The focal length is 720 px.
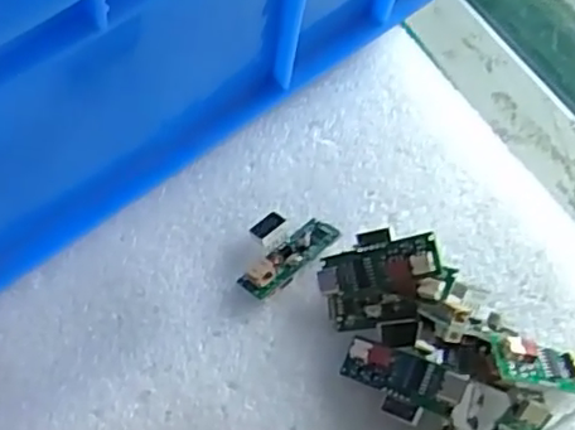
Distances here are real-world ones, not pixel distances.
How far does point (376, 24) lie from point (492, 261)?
10.5 centimetres

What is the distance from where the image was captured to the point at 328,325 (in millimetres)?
248

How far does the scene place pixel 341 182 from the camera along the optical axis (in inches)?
10.79

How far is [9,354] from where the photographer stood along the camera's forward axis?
0.23 meters

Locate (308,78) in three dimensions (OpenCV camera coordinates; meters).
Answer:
(0.007, -0.053, 0.288)

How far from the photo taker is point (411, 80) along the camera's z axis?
29.8cm

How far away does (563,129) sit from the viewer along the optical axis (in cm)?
33.2

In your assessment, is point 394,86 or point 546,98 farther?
point 546,98

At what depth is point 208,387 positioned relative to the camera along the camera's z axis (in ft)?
0.77

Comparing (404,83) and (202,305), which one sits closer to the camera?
(202,305)

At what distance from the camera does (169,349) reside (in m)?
0.24

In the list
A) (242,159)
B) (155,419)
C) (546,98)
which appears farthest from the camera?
(546,98)

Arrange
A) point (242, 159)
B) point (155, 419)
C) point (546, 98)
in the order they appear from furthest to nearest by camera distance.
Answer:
point (546, 98) > point (242, 159) > point (155, 419)

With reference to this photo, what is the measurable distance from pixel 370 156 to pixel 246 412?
107 millimetres

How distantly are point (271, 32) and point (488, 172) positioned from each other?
9.7 centimetres

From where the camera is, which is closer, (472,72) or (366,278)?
(366,278)

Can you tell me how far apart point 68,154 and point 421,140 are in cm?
13.3

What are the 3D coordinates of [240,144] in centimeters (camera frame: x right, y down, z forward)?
(-1.9, -2.6, 27.3)

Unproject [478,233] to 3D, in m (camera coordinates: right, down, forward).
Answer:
(0.067, 0.007, 0.270)

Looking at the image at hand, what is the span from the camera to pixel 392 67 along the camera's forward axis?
0.30m

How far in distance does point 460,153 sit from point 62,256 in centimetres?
15.4

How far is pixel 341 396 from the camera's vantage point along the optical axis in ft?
0.78

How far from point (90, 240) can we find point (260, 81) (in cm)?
8.8
